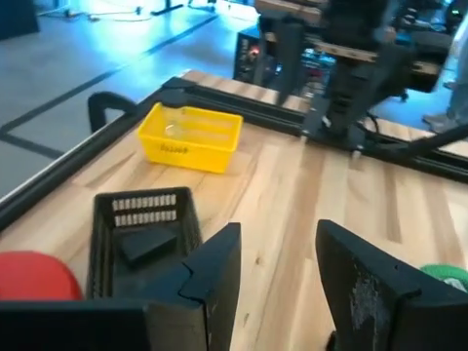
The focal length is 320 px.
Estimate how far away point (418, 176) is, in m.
0.596
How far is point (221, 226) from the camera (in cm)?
43.4
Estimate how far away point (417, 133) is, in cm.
73.4
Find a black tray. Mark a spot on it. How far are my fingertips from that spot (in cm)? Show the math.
Where the fingertips would meet: at (282, 233), depth: about 11.0 cm
Black tray: at (139, 215), depth: about 39.9 cm
Ahead = object depth - fingertip depth = 39.9 - 11.0 = 28.9 cm
Right of the fingertips: about -15.4 cm
Down from the fingertips: about 2.8 cm
Total distance = sqrt(ahead^2 + right^2 + down^2) = sqrt(28.9^2 + (-15.4)^2 + 2.8^2) = 32.9 cm
